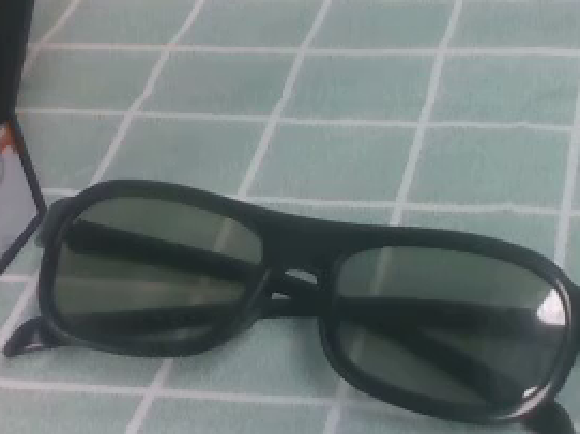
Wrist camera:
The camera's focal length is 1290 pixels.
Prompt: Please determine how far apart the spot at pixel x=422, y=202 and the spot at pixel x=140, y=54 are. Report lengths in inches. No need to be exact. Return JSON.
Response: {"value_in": 5}

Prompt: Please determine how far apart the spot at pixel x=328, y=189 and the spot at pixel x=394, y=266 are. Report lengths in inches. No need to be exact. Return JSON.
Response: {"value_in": 2}

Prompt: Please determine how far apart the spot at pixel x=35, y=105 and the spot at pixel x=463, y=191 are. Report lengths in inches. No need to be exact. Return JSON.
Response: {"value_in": 6}

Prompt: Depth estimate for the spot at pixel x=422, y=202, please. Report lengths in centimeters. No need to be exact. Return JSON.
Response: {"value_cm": 37}

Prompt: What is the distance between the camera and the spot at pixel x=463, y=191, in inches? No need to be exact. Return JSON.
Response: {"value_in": 15}

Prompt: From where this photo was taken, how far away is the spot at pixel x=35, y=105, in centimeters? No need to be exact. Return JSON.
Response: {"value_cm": 44}

